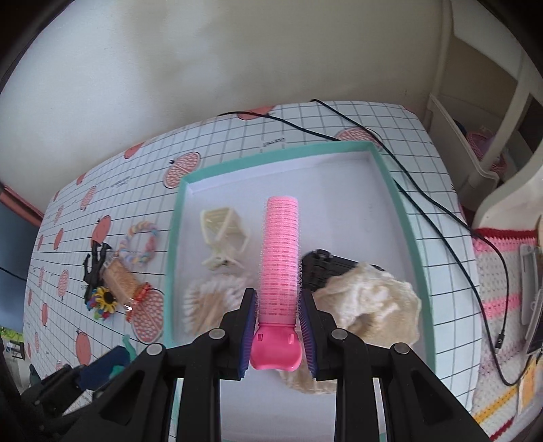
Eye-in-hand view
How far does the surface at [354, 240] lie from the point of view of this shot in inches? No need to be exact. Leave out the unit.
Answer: 7
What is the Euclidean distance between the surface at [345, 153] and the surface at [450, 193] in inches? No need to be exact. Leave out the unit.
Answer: 6
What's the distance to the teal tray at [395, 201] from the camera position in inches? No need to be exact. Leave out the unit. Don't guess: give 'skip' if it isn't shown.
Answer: 7
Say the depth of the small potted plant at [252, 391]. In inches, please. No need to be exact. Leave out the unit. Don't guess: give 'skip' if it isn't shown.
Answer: skip
